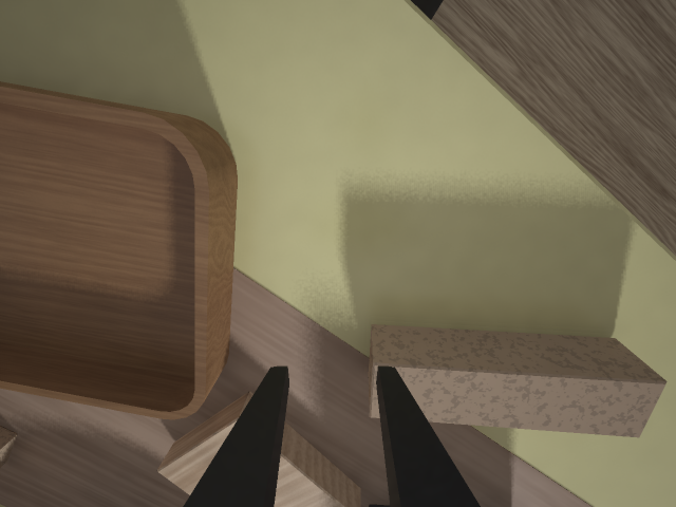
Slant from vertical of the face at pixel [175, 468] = 89°
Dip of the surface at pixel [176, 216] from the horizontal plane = 0°
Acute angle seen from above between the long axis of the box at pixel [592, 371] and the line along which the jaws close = 0°
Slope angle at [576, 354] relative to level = 90°
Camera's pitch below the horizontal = 68°
